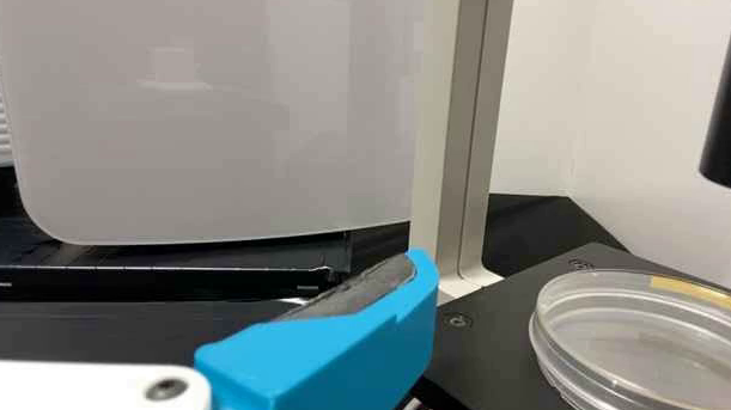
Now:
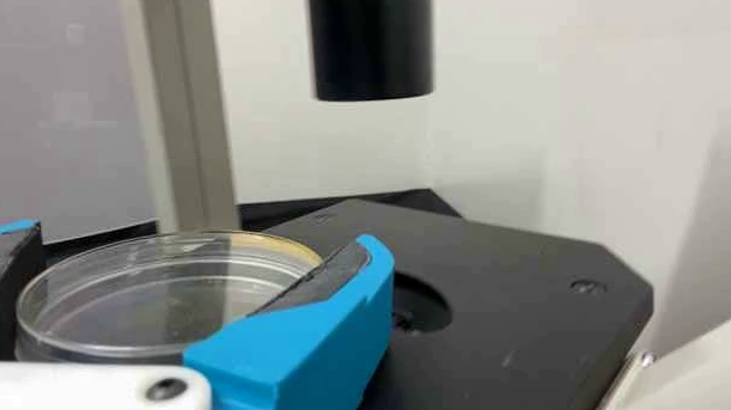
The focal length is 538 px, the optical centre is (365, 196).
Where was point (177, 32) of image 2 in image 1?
[477, 64]
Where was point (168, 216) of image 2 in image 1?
[427, 240]
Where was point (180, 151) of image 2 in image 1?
[453, 179]
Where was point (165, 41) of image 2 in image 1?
[466, 71]
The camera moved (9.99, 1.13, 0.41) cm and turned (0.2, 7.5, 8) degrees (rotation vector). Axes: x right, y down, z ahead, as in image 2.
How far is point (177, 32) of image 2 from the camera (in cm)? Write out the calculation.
In image 1: (477, 64)
Lens distortion: small
Corrected for the turn = (477, 64) rotated by (-0.2, -7.5, -8) degrees = (386, 59)
Disparity in x = 386 − 177 = 209 px
Pixels from centre = 386 − 365 = 21 px
Depth = (focal length × move right − pixels from centre × move ahead) ÷ disparity = (538 × 9.99 − 21 × 0.41) ÷ 209 = (5374.62 − 8.61) ÷ 209 = 5366.01 ÷ 209 = 25.7 cm
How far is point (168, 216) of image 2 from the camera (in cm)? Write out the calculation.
In image 1: (427, 240)
Lens distortion: small
Corrected for the turn = (427, 240) rotated by (-0.2, -7.5, -8) degrees = (362, 237)
Disparity in x = 362 − 168 = 194 px
Pixels from centre = 362 − 365 = -3 px
Depth = (focal length × move right − pixels from centre × move ahead) ÷ disparity = (538 × 9.99 − (-3) × 0.41) ÷ 194 = (5374.62 − (-1.23)) ÷ 194 = 5375.85 ÷ 194 = 27.7 cm
